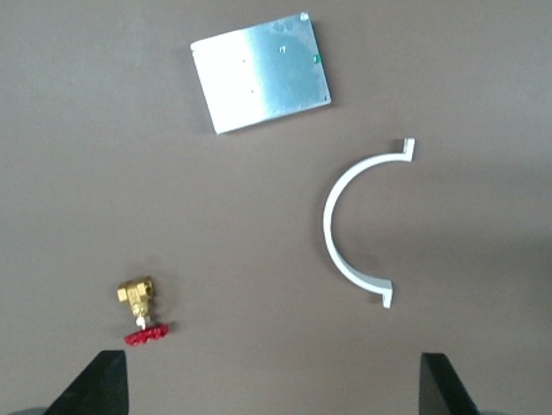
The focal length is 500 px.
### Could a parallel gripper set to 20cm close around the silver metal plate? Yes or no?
yes

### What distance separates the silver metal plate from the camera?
53.4cm

